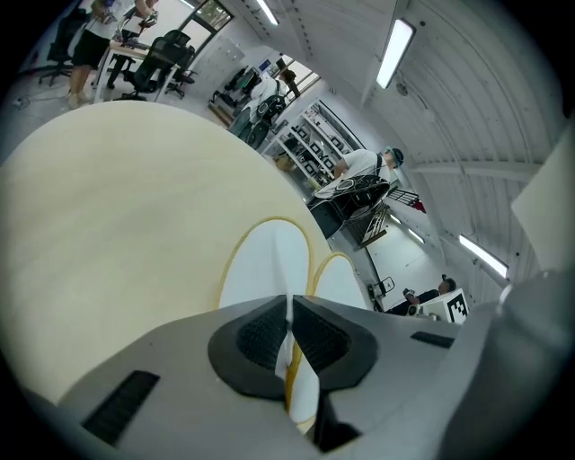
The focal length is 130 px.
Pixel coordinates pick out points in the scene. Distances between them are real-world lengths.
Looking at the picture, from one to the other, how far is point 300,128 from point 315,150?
2.278 feet

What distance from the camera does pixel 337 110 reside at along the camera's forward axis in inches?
242.45

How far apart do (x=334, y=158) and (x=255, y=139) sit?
193.4 centimetres

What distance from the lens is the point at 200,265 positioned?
0.577 ft

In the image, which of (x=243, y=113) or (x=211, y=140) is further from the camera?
(x=243, y=113)

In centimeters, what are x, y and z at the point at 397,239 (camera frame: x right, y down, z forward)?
(499.2, 47.0, 523.3)

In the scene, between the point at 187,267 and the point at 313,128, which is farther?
the point at 313,128

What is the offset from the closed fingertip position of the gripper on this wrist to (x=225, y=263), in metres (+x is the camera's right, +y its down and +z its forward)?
(-0.108, 0.002, 0.093)

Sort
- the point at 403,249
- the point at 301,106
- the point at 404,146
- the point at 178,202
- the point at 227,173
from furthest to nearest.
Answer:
the point at 301,106 > the point at 403,249 > the point at 404,146 > the point at 227,173 > the point at 178,202

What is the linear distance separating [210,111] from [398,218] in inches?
348.03

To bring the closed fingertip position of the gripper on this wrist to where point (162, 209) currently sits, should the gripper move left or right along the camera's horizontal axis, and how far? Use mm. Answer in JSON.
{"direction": "left", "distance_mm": 205}

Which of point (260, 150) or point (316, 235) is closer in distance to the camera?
point (316, 235)

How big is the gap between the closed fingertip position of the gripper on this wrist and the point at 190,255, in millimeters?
163

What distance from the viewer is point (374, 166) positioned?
108.1 centimetres

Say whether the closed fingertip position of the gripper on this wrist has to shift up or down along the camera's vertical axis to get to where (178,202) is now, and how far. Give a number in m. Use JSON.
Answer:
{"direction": "up", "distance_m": 0.100}

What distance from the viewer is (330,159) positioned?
2802 millimetres

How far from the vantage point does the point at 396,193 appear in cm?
666.9

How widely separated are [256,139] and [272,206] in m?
1.703

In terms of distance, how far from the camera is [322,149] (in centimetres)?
268.7

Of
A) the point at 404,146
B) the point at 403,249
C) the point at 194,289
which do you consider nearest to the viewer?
the point at 194,289

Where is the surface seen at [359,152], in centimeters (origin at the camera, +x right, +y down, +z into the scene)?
(67.8, -73.2, 110.3)

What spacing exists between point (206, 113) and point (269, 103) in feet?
8.189

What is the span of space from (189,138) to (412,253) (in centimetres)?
659.1

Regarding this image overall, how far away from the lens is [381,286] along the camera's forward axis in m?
3.548

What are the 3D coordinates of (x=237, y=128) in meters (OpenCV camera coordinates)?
(-0.718, -1.425, 1.605)

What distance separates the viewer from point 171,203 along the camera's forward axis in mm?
183

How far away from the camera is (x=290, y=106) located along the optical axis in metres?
6.295
